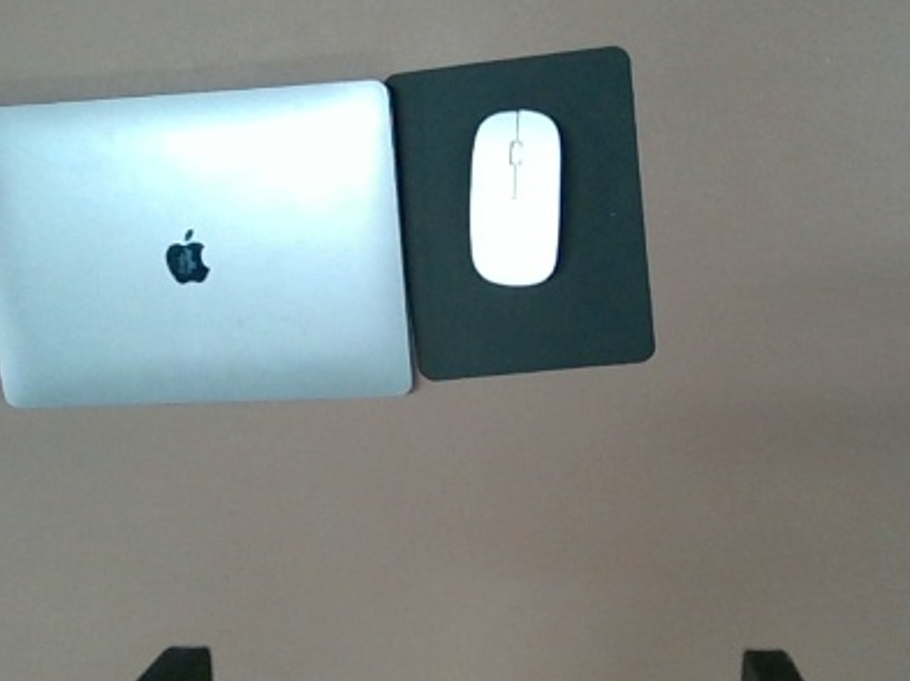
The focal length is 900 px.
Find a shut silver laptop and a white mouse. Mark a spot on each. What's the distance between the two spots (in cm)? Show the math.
Shut silver laptop: pixel (193, 244), depth ~ 61.1 cm
White mouse: pixel (512, 198), depth ~ 58.1 cm
Gap across the image ~ 22.0 cm
Depth gap = 61.1 - 58.1 = 3.0 cm
Straight-line distance = sqrt(gap across the image**2 + depth gap**2) = sqrt(22.0**2 + 3.0**2) = 22.2 cm
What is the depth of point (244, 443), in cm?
64.7
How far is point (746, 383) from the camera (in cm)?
61.2
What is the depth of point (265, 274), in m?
0.612
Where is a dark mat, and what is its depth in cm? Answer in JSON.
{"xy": [586, 313], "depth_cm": 61.1}
